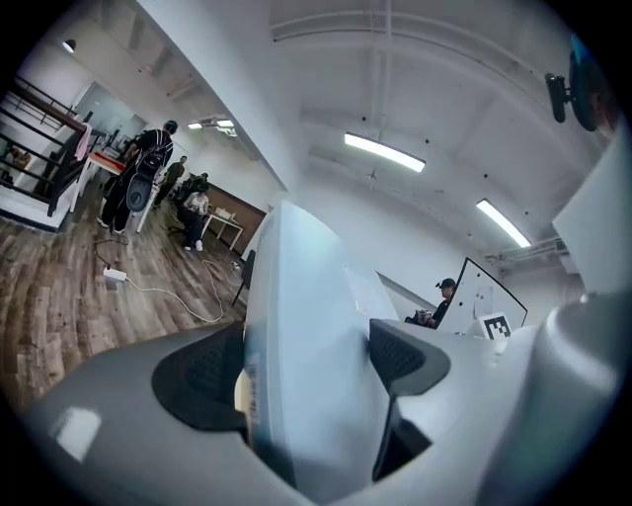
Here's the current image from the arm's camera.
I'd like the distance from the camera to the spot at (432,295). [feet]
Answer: 8.9
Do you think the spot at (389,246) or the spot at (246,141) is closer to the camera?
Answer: spot at (246,141)
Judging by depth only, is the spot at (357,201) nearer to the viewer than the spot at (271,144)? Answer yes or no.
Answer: No.
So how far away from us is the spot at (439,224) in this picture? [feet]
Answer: 9.4
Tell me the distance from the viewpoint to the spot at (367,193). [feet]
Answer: 11.1
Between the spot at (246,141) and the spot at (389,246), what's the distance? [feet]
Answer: 11.7
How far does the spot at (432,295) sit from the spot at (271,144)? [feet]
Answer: 15.1
